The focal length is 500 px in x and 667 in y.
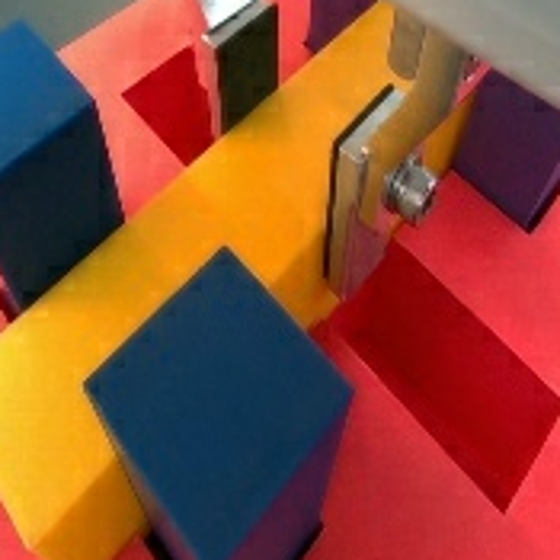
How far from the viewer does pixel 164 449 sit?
7.1 cm

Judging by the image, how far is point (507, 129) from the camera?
0.515 feet

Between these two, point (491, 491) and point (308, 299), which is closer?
point (308, 299)

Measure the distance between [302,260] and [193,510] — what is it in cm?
6.5

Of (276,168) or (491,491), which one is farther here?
(491,491)

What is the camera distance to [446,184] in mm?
174

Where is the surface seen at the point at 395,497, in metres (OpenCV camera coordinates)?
(0.029, 0.041, 0.124)

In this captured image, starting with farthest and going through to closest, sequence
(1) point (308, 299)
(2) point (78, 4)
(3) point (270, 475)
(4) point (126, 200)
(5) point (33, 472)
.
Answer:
(2) point (78, 4) > (4) point (126, 200) > (1) point (308, 299) > (5) point (33, 472) > (3) point (270, 475)

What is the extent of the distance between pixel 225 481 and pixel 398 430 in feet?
0.24

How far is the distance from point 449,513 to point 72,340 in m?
0.10

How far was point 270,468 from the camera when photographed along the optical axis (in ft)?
0.23

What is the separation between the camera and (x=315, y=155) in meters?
0.14

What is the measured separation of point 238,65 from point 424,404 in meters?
0.11

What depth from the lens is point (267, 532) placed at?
0.248 feet

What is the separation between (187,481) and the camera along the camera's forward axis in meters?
0.07

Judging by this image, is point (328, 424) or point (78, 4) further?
point (78, 4)

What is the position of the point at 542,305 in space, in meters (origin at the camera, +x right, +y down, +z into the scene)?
(0.080, 0.006, 0.153)

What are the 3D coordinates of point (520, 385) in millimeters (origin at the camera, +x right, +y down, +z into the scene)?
(72, 24, 148)

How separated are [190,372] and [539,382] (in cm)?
11.1

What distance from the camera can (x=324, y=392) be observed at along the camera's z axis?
76 millimetres

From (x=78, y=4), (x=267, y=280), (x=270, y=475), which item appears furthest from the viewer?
(x=78, y=4)

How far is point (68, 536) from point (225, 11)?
10.0 centimetres

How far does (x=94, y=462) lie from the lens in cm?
9.5
